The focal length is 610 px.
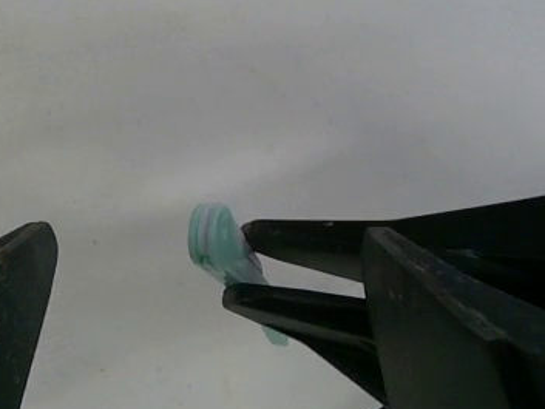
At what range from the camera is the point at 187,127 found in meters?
0.355

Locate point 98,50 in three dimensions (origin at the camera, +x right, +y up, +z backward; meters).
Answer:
(-0.095, 0.084, -0.320)

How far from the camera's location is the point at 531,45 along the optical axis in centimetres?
54.5

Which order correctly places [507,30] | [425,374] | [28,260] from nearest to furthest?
1. [425,374]
2. [28,260]
3. [507,30]

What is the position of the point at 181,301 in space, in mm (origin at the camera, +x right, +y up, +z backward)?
(-55, -58, -363)

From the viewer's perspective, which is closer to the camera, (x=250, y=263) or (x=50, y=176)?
(x=250, y=263)

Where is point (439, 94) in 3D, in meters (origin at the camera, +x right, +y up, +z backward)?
(0.130, 0.086, -0.479)

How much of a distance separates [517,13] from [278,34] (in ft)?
0.853

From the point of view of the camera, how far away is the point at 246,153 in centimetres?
38.0

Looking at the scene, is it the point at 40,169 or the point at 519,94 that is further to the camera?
the point at 519,94

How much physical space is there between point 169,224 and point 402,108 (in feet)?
0.677

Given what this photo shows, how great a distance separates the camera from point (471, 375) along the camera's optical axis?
3.51 inches

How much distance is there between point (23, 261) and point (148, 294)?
0.226 meters

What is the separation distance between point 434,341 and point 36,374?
27.0 cm

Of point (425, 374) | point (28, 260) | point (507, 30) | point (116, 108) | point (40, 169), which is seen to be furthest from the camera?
point (507, 30)

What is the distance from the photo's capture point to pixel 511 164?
539mm

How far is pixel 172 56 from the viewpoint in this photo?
0.346 m

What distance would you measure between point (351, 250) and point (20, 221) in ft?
0.693

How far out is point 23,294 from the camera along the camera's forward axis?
0.130 meters

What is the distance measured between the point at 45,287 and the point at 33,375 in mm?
196

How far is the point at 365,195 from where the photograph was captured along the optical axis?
1.450 feet

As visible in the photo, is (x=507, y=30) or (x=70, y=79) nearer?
(x=70, y=79)

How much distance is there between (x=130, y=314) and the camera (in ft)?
1.130
